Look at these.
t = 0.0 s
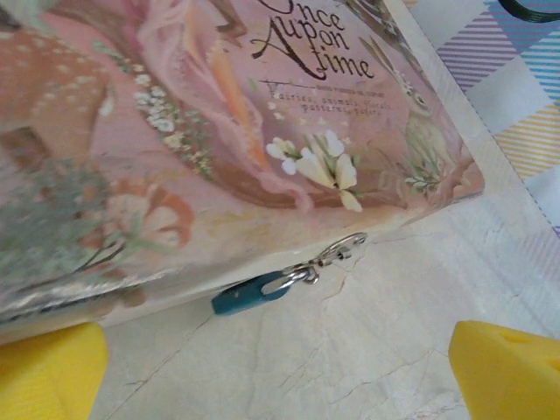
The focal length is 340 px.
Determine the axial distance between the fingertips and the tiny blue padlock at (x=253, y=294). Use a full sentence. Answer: The forward offset of the tiny blue padlock at (x=253, y=294) from the gripper's fingertips along the gripper's pointing direction is 1.4 inches.
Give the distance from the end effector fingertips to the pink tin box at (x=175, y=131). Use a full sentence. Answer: The Euclidean distance from the gripper fingertips to the pink tin box at (x=175, y=131) is 2.4 inches.
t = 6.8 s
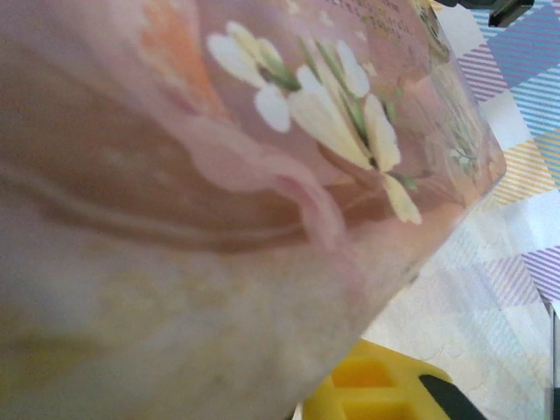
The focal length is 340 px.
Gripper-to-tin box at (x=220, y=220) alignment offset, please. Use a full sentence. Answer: The in-plane displacement between the gripper axis and the tin box at (x=220, y=220) amounts to 0.4 inches left and 1.9 inches up.
